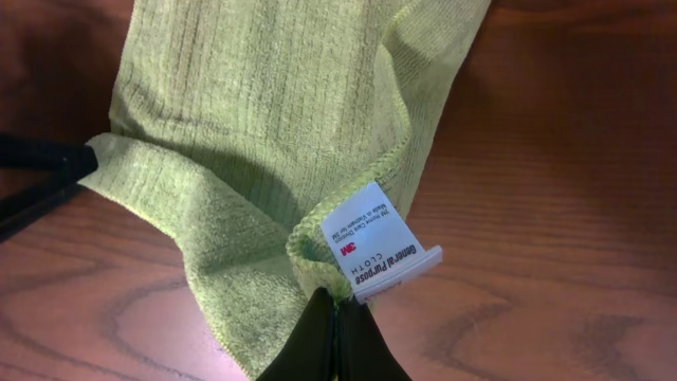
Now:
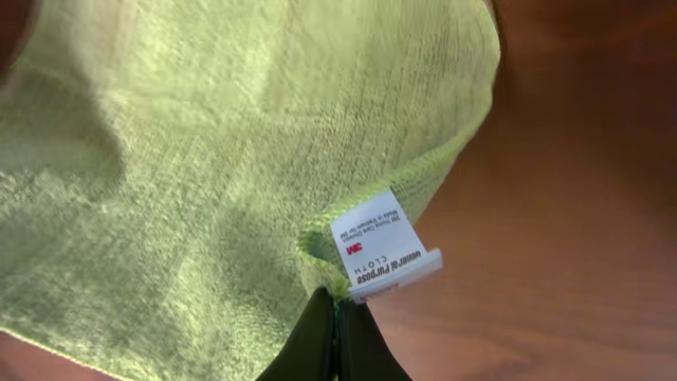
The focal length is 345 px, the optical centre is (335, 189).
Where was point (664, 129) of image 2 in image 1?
[616, 100]
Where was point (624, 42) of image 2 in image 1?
[580, 27]
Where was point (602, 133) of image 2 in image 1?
[564, 104]
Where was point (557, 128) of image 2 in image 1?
[526, 99]
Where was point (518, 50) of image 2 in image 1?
[492, 32]
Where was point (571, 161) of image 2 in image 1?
[539, 128]
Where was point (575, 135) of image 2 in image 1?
[542, 106]
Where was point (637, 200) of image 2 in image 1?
[595, 161]
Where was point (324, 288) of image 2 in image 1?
on the gripper
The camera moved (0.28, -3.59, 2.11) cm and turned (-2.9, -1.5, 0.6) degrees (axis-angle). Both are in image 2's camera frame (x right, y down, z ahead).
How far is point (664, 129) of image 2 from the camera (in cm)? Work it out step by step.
Match in image 1: (616, 100)
Lens distortion: small
Corrected for the turn = (616, 100) rotated by (2.9, 1.5, -0.6) degrees = (635, 76)
Disparity in y = 76 - 129 = -53 px
Pixels from centre = 76 - 189 = -113 px
Depth = (focal length × move down - pixels from centre × move ahead) / disparity = (345 × (-3.59) - (-113) × 2.11) / (-53) = (-1238.55 - (-238.43)) / (-53) = -1000.12 / (-53) = 18.9 cm
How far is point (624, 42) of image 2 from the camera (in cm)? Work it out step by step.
Match in image 1: (580, 27)
Lens distortion: small
Corrected for the turn = (580, 27) rotated by (2.9, 1.5, -0.6) degrees = (599, -1)
Disparity in y = -1 - 42 = -43 px
Pixels from centre = -1 - 189 = -190 px
Depth = (focal length × move down - pixels from centre × move ahead) / disparity = (345 × (-3.59) - (-190) × 2.11) / (-43) = (-1238.55 - (-400.9)) / (-43) = -837.65 / (-43) = 19.5 cm
